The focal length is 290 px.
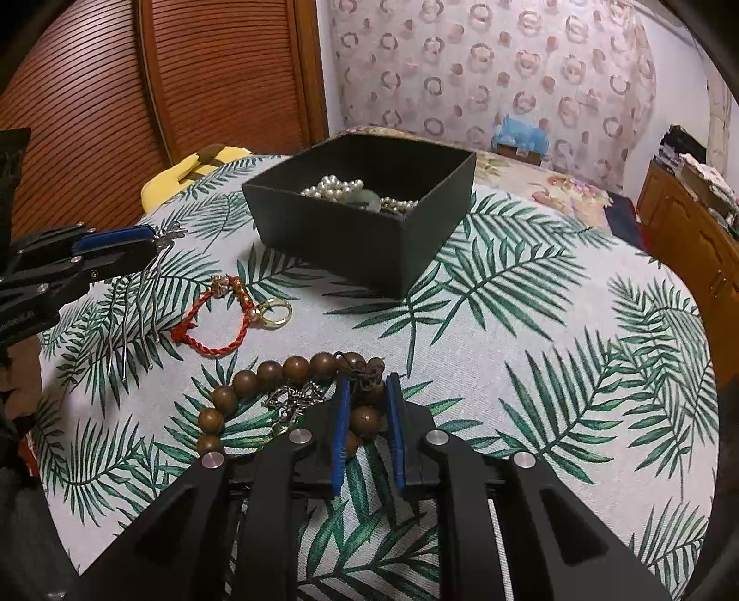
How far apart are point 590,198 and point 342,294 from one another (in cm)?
124.2

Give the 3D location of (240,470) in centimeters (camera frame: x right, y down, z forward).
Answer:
(-3.6, 4.5, 6.6)

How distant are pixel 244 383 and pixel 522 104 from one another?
2.11 m

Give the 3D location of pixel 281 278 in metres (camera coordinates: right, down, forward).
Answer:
(-0.059, -0.023, 0.188)

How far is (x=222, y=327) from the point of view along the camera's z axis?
6.45 inches

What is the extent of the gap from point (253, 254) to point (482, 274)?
0.17m

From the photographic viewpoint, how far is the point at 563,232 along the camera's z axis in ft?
0.67

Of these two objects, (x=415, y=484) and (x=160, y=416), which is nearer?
(x=415, y=484)

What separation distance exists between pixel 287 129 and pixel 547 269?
129.1 cm

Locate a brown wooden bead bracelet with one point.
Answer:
[272, 374]

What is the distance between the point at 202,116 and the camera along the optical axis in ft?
2.23

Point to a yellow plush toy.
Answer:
(184,177)

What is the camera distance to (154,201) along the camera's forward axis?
0.47 m

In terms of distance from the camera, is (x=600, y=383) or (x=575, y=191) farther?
(x=575, y=191)

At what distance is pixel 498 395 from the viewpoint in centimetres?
12.4

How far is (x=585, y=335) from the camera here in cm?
13.8

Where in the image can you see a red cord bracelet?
(216, 323)

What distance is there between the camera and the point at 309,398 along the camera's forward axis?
0.13 meters

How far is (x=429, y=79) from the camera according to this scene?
4.700 ft

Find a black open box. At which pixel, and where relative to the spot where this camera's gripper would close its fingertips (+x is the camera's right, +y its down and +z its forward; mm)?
(341,240), offset (-16, -76, 26)

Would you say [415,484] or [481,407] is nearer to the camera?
[415,484]

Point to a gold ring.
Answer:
[275, 311]
